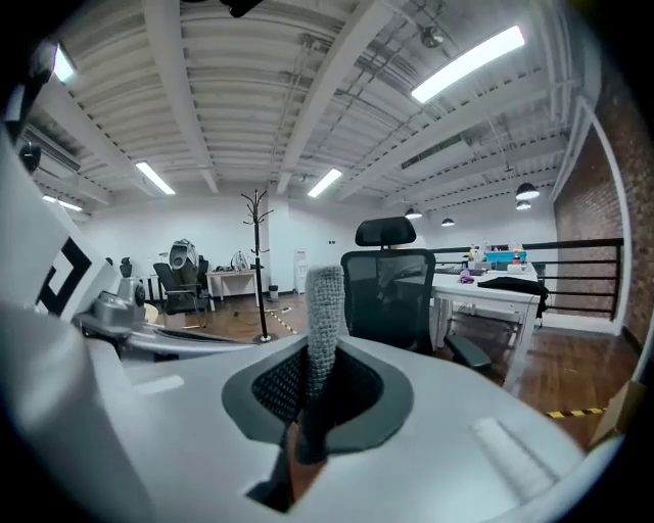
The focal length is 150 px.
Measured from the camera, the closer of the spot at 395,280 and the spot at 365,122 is the spot at 395,280.
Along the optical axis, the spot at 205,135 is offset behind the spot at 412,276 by 0.954m.
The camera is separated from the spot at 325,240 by 4.402m.
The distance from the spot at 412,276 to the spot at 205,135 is 3.232m.
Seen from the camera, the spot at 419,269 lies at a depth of 0.731m.
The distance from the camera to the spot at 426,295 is 0.668m.
